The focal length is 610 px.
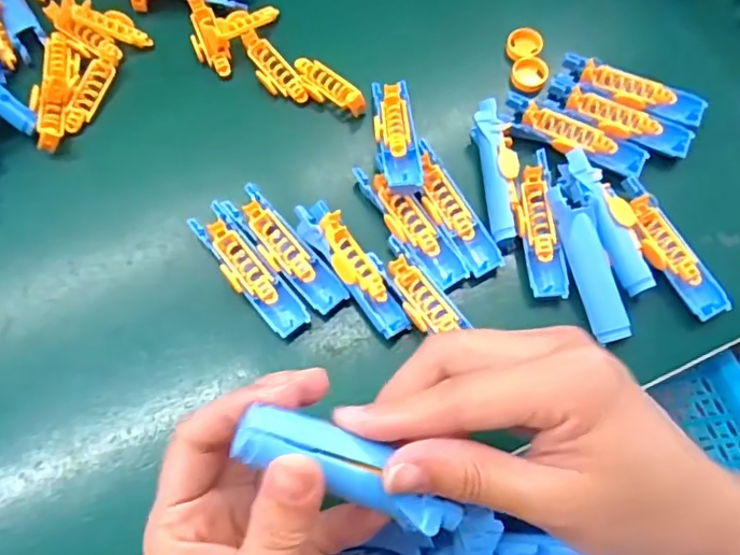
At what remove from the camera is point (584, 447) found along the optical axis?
0.18 m

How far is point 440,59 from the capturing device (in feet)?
1.23

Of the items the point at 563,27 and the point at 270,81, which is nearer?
the point at 270,81

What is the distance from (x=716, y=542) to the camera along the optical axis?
0.617ft

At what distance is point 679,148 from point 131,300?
28.8 cm

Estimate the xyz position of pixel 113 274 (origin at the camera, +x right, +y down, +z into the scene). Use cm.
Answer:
(-12.9, -0.1, 30.5)

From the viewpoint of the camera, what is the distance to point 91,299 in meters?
0.30

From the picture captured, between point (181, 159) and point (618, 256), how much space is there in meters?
0.23

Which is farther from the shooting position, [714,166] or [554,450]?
[714,166]

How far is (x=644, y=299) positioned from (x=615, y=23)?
175mm

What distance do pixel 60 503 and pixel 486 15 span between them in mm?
351

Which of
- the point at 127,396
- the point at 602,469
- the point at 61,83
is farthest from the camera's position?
the point at 61,83

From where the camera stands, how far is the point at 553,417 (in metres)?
0.18

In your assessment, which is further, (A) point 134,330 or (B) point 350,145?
(B) point 350,145

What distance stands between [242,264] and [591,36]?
9.84 inches

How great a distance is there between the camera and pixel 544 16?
14.55 inches

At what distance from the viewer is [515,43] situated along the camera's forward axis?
1.127 feet

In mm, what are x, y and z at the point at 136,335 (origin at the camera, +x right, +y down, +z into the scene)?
(-113, 28, 293)

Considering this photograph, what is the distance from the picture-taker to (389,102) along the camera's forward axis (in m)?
0.32

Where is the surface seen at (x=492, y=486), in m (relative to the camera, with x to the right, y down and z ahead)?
(0.037, 0.064, 0.189)

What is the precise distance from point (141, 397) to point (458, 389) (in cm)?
16.4

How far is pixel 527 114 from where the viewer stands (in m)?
0.32

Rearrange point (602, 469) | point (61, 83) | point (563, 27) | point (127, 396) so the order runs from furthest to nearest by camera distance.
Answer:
1. point (563, 27)
2. point (61, 83)
3. point (127, 396)
4. point (602, 469)
